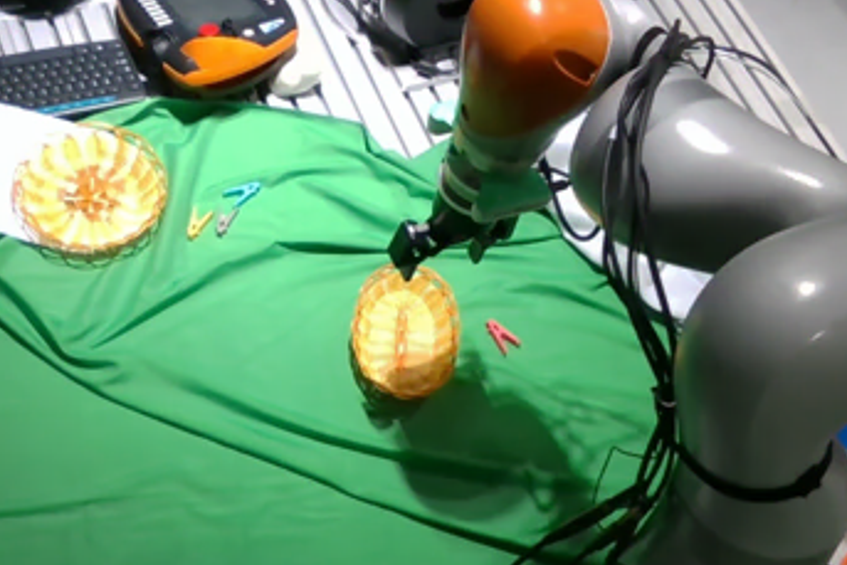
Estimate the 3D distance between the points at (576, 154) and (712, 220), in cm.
12.4
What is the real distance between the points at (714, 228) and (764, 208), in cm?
3.6
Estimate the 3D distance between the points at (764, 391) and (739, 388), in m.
0.015
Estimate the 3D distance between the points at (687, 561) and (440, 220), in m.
0.488
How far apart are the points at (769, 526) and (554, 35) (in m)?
0.435
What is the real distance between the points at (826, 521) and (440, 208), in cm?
54.2
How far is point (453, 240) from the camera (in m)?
1.245
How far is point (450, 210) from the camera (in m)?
1.194
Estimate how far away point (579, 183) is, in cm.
89.7
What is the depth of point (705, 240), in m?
0.832
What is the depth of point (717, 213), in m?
0.816
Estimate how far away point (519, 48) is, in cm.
94.6
